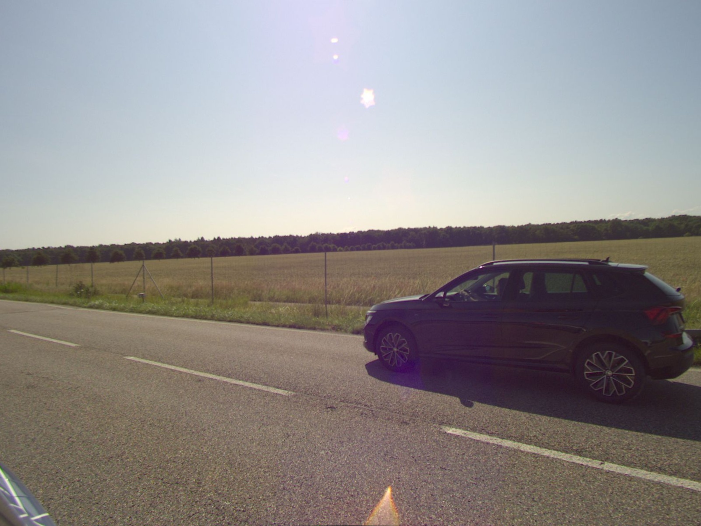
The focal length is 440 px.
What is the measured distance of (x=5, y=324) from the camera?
1565 cm

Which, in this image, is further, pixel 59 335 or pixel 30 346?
pixel 59 335

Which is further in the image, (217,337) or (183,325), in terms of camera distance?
(183,325)

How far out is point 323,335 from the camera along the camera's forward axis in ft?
33.9

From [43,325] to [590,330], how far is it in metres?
16.3

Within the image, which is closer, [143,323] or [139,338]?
[139,338]

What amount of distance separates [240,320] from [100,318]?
23.3ft

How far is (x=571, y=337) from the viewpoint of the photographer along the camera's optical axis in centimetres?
475

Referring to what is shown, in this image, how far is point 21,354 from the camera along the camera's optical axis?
9.27 m

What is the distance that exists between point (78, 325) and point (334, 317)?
8.73m

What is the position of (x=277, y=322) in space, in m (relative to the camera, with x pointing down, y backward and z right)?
(1.54, -11.72, -1.96)

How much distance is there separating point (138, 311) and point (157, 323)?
9.78 feet

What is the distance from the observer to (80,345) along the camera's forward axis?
34.0 ft

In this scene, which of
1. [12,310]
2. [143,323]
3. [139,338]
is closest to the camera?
[139,338]

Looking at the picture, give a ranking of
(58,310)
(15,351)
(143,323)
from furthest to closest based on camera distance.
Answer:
(58,310)
(143,323)
(15,351)

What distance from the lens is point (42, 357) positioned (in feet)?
29.1

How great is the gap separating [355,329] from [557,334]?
6.44 metres

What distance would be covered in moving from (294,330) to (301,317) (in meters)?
2.10

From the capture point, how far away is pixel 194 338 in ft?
35.5

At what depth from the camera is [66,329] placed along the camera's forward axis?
13.4 meters

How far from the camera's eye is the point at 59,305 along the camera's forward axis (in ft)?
72.4

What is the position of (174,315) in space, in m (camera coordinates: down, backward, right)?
(1.72, -14.73, -5.94)

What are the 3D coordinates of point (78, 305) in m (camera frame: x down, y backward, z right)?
(2.08, -22.41, -13.97)
